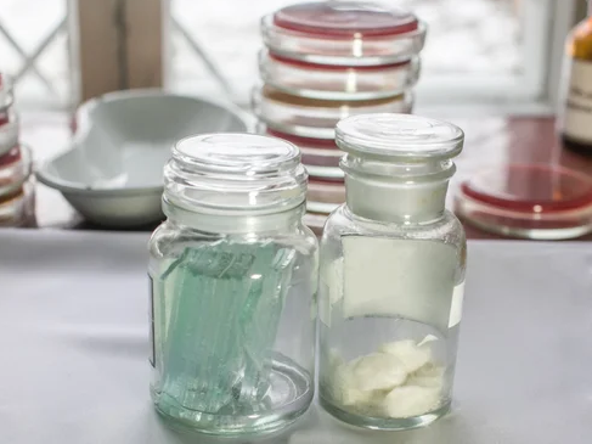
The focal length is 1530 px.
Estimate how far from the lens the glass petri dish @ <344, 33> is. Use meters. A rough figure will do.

Estimated at 0.99 m.

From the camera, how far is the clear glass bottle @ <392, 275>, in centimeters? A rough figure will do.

I'd estimate 79 cm.

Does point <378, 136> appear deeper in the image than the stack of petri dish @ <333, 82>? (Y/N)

N.

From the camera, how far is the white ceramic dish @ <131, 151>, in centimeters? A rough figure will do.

Depth: 113 cm.

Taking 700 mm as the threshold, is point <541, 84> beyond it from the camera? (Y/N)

Y.

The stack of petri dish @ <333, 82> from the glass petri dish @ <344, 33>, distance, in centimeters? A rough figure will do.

Looks like 3 cm.

